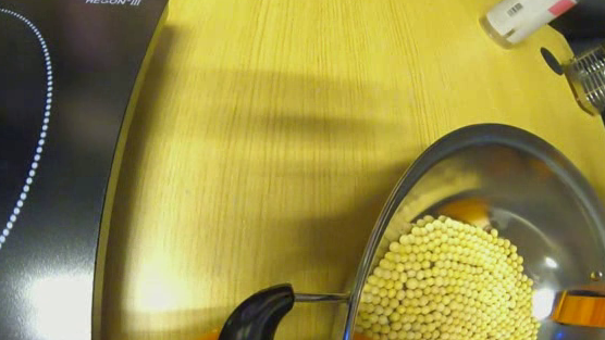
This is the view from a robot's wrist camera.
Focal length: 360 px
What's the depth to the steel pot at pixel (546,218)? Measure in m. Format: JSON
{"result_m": 0.222}
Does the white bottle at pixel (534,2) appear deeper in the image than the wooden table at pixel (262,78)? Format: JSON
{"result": true}
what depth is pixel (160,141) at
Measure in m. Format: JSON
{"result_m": 0.187}
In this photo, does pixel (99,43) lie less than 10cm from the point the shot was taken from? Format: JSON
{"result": false}
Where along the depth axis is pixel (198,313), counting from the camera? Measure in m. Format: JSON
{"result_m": 0.162}
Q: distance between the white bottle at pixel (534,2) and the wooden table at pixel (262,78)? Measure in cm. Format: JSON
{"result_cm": 31.5}
